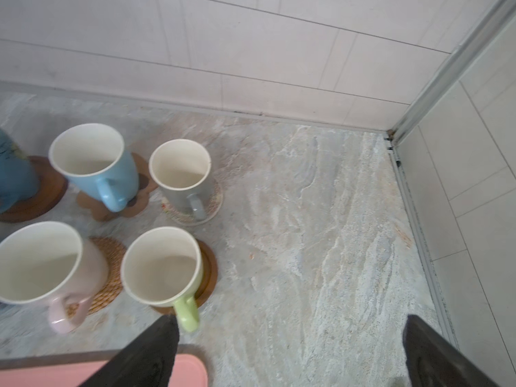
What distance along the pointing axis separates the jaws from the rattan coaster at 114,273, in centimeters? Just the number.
20.3
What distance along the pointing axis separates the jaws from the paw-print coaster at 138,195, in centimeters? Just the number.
30.1
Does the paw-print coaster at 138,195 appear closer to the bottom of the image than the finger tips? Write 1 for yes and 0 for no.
0
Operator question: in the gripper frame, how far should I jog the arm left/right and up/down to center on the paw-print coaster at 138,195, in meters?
left 0.250, down 0.093
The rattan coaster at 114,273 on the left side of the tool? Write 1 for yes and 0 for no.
1
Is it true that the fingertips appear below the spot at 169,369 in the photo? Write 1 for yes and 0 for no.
0
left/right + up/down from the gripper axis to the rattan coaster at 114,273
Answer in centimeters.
left 25.2, down 16.5
